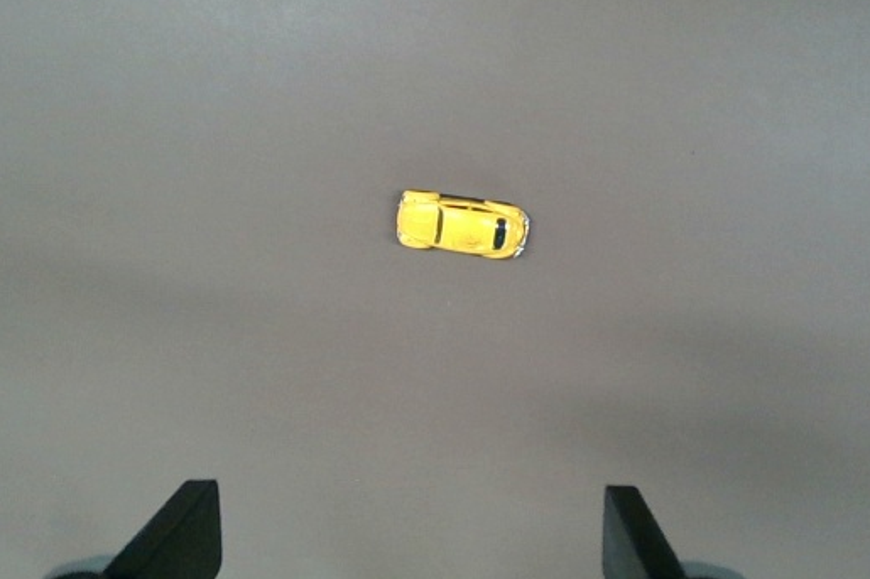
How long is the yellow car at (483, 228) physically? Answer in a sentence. It's about 10.7 cm long.
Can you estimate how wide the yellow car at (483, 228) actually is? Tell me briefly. Roughly 4.5 cm.
